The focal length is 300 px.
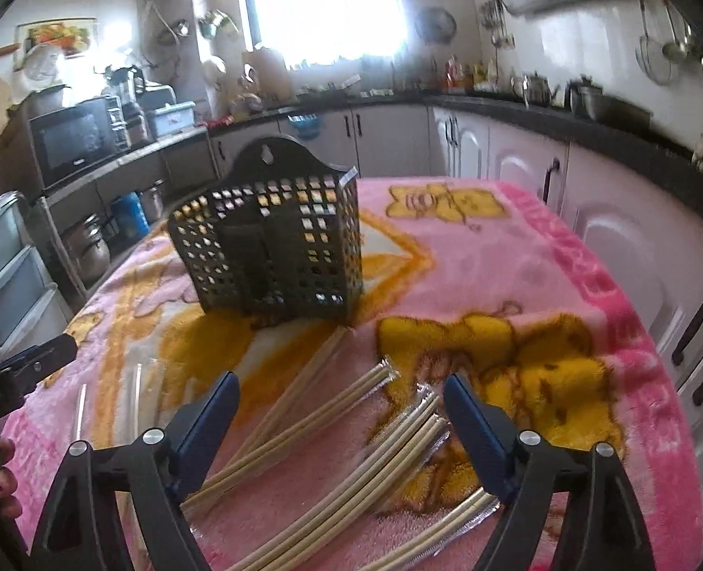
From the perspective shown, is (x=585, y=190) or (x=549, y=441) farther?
(x=585, y=190)

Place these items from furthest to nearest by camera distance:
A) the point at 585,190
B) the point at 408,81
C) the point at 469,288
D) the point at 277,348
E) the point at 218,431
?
the point at 408,81, the point at 585,190, the point at 469,288, the point at 277,348, the point at 218,431

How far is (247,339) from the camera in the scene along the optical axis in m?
0.258

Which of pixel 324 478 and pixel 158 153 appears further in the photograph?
pixel 158 153

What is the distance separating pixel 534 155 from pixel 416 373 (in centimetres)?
57.8

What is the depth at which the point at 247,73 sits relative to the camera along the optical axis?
4.670 feet

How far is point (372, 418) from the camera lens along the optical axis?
0.615 feet

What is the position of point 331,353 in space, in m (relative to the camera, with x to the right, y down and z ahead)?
(-0.016, 0.055, 0.236)

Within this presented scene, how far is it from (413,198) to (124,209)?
1074 millimetres

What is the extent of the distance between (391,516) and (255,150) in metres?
0.318

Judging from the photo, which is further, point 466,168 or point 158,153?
point 158,153

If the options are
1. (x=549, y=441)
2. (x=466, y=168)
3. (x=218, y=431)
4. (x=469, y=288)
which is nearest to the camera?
(x=218, y=431)

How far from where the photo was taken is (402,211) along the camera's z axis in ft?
1.494

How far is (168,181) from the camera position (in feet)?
5.162

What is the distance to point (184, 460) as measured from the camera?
6.1cm

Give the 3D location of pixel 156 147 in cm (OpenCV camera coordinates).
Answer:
(-86.2, -63.3, 101.0)

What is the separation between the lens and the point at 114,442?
16.7cm

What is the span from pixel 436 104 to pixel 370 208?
42.92 inches

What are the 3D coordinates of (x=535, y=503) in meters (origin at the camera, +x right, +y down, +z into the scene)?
(0.043, 0.048, 0.043)

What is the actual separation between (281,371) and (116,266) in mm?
984

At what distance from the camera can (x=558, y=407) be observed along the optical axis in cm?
16.3

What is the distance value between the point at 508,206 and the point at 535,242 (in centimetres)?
13.1

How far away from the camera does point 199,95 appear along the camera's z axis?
4.862 feet
